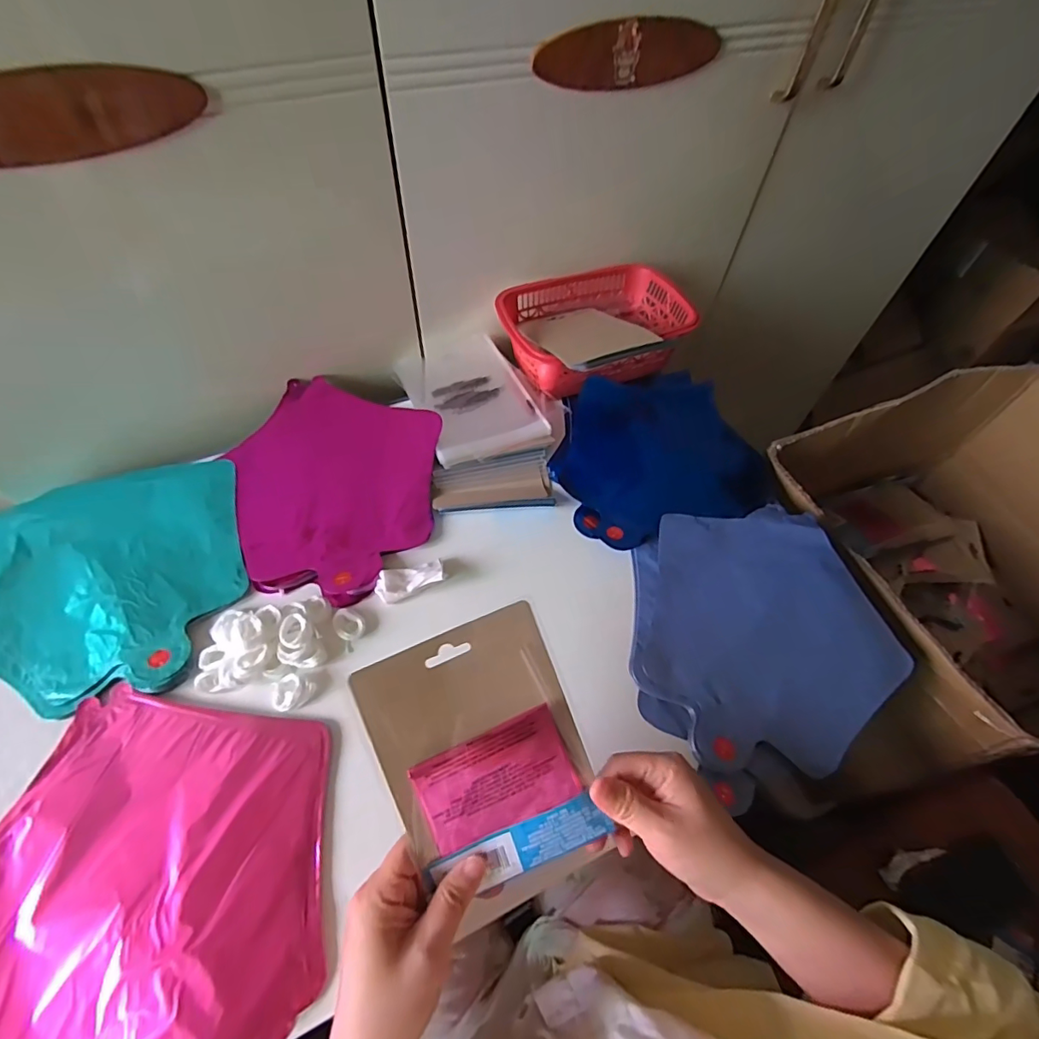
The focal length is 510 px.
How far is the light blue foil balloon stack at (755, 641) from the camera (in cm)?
44.7
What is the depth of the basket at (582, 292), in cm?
60.2
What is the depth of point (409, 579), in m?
0.438
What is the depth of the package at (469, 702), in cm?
30.2
